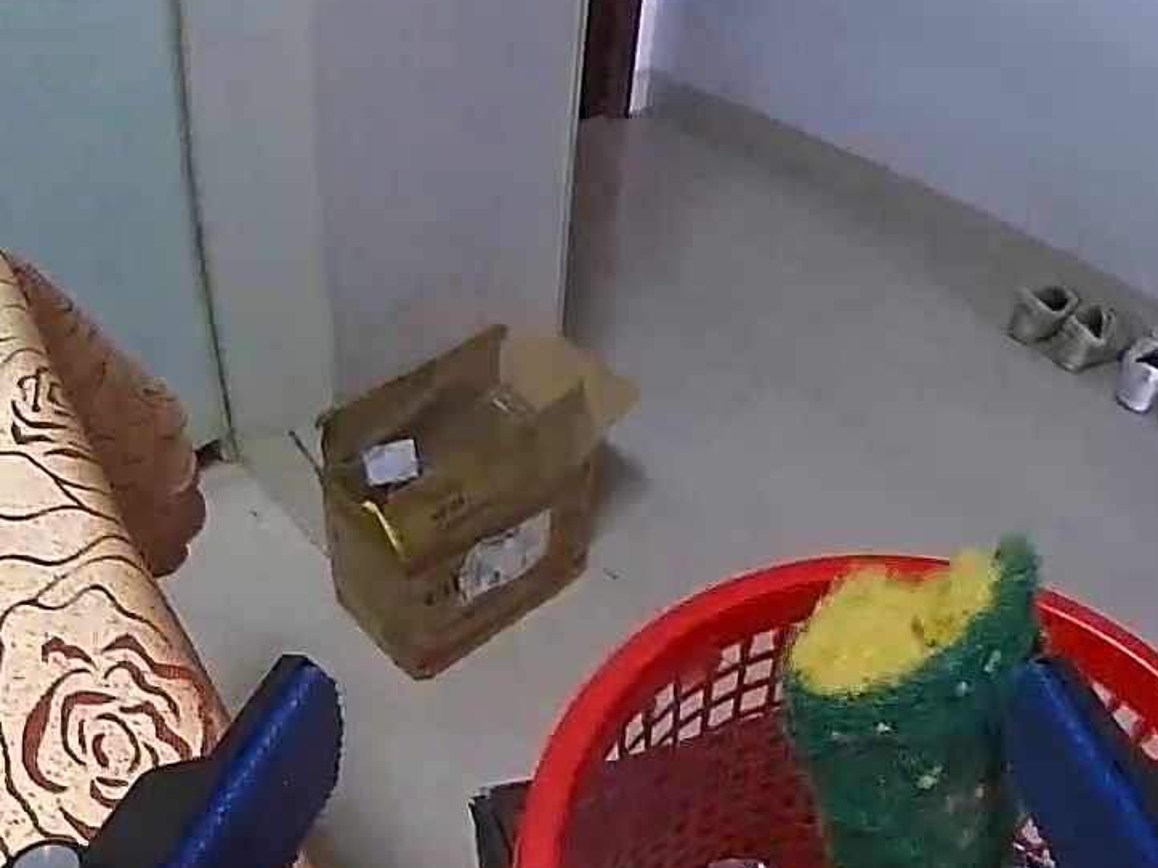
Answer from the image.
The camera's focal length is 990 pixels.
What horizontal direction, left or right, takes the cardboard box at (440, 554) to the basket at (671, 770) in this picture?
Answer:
right
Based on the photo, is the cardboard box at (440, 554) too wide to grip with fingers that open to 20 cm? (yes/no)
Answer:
yes
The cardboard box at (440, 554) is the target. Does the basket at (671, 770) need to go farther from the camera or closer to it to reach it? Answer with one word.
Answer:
farther
